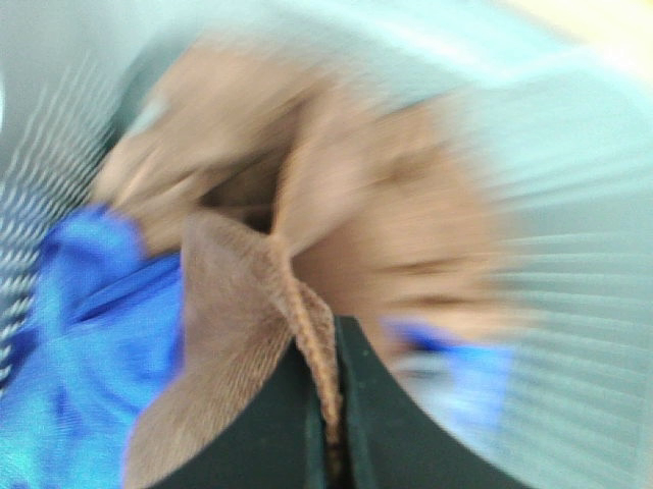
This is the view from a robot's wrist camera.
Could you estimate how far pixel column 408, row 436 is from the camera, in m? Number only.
0.071

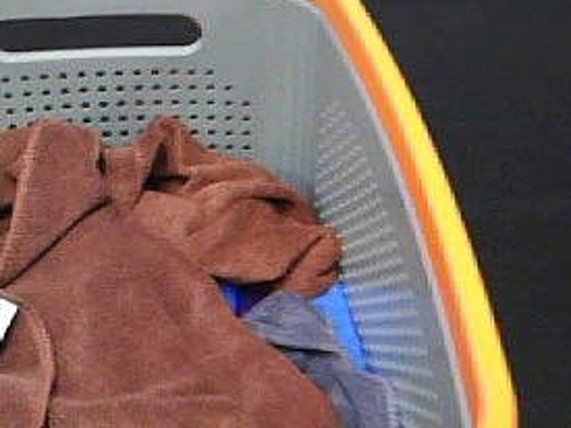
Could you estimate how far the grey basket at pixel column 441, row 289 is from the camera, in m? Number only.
0.357

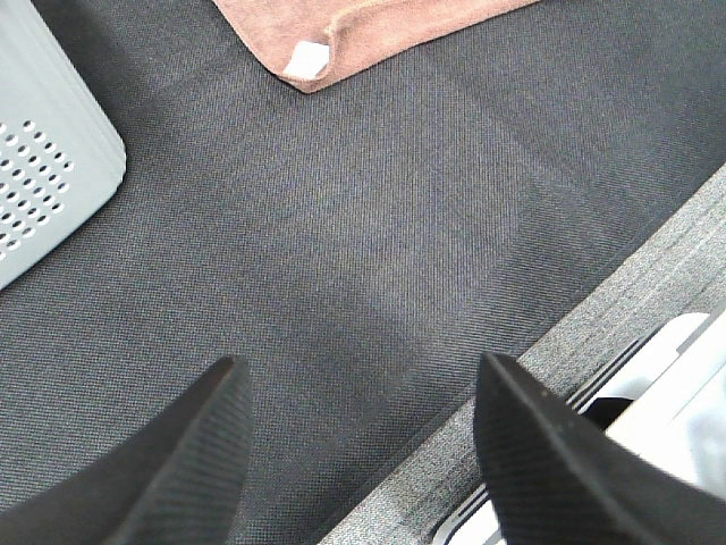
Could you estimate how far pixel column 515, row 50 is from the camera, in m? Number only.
0.408

